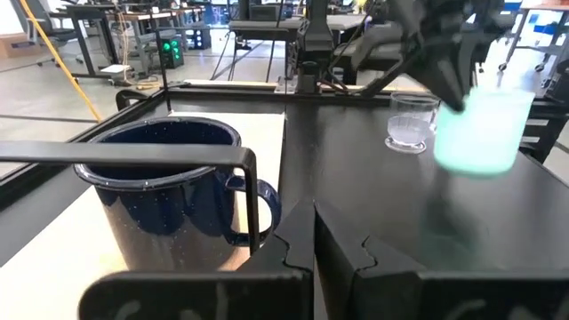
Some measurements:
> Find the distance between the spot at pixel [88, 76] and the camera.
Approximately 357.9 cm
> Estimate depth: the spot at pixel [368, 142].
Approximately 51.2 cm
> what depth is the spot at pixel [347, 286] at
Approximately 6.5 cm
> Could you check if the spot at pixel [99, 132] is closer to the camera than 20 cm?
No
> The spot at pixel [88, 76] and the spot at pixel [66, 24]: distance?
Approximately 88.1 cm
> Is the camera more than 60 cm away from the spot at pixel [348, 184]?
No
